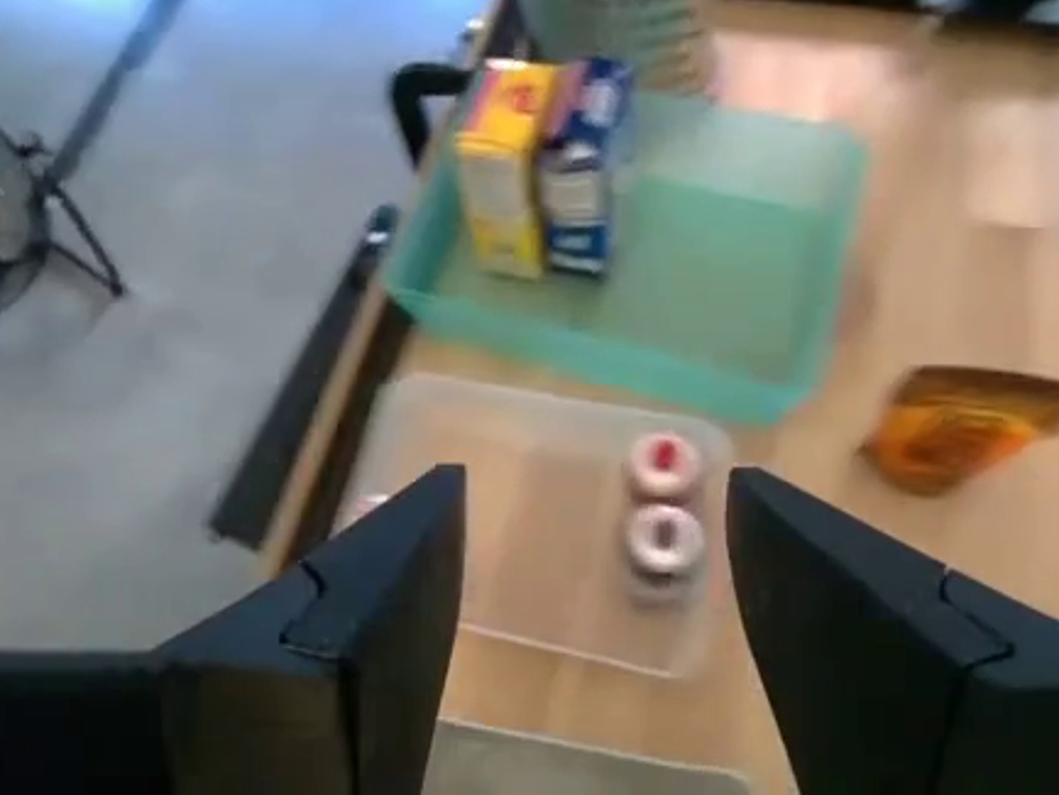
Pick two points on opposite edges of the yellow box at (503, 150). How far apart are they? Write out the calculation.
Physical size: about 13.1 cm
Endpoints: (494, 270), (510, 63)
Size in pixels = sqrt((510 - 494)^2 + (270 - 63)^2) = 208 px
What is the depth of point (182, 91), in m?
1.870
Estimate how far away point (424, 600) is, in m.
0.080
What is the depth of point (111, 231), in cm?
169.2
